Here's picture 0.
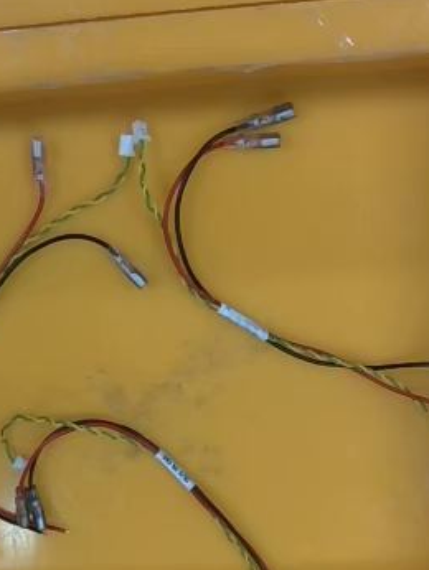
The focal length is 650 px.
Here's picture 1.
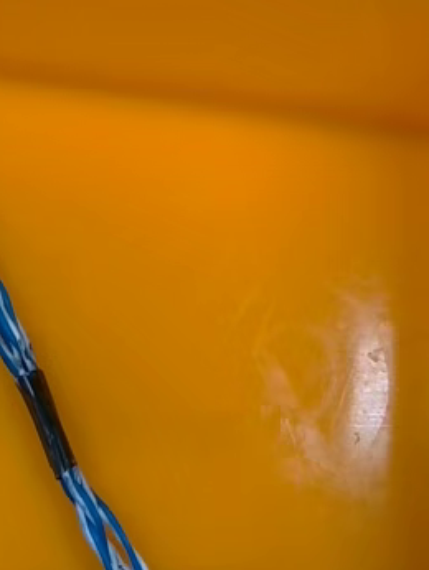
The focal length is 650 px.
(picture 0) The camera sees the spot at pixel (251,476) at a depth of 11.7 inches.
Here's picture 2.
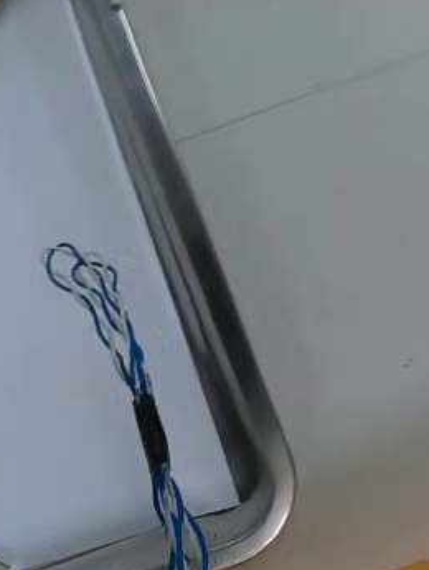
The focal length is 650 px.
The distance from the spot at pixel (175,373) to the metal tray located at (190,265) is 2.3 inches.
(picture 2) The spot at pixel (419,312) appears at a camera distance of 12.7 inches.
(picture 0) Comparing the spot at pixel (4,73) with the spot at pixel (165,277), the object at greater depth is the spot at pixel (165,277).
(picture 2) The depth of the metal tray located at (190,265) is 11.3 inches.
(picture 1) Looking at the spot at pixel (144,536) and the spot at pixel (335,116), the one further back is the spot at pixel (335,116).
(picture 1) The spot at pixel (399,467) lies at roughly 5.0 inches from the camera.
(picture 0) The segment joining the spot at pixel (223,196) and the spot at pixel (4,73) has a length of 4.0 inches.
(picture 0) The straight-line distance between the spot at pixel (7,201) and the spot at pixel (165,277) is 2.8 inches.
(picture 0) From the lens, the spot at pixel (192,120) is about 9.9 inches away.
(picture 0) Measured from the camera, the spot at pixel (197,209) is 10.3 inches away.
